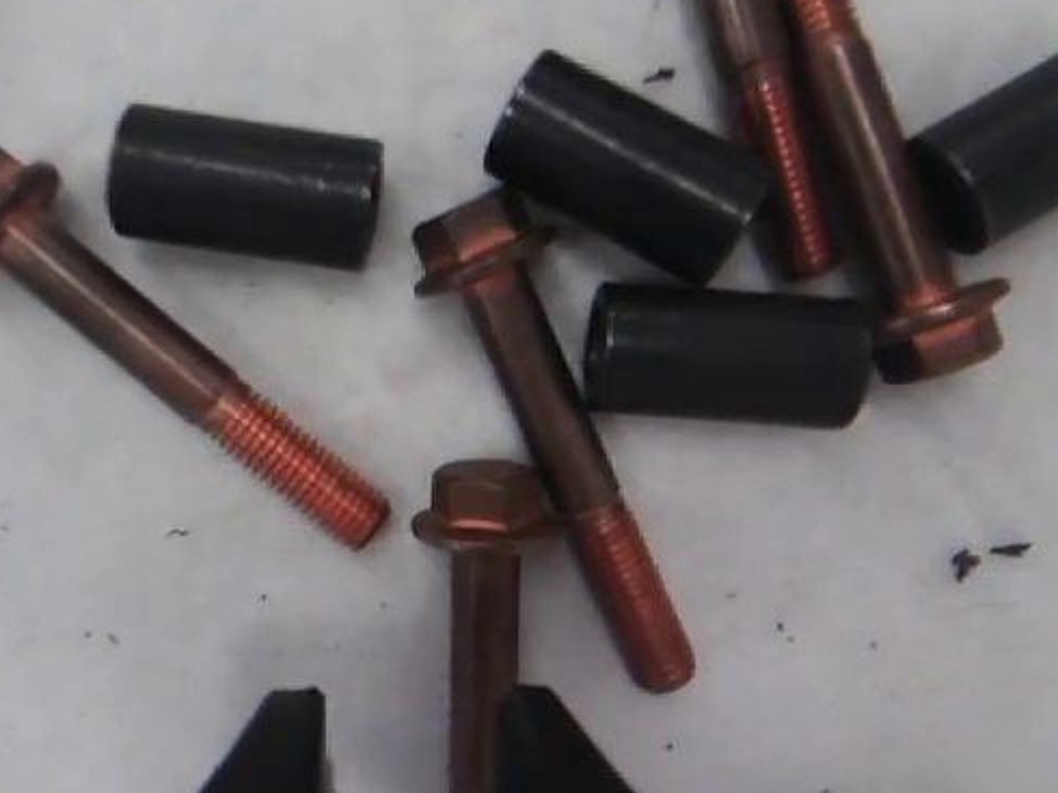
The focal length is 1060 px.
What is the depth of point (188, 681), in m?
0.17
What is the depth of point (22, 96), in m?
0.16
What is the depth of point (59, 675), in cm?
16.7
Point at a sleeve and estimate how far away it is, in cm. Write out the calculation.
Position in the image: (245, 180)
Edges: (108, 166), (379, 208)
Size in pixels = √((379 − 108)² + (208 − 166)²) = 274 px
True size ≈ 3.5 cm
Distance = focal length × true size / size in pixels = 1060 × 3.5 / 274 = 13.5 cm
